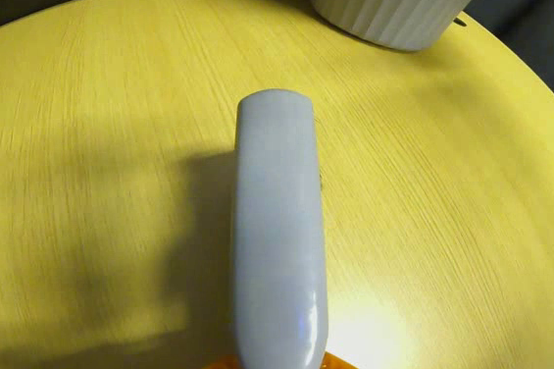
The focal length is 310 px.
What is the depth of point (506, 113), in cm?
28.3
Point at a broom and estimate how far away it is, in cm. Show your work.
Location: (277, 244)
Edge pixels: (234, 323), (327, 323)
Size in pixels = 327 - 234 = 93 px
True size: about 3.1 cm
Distance = focal length * true size / size in pixels = 310 * 3.1 / 93 = 10.3 cm
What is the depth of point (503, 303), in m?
0.186
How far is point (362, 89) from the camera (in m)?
0.232
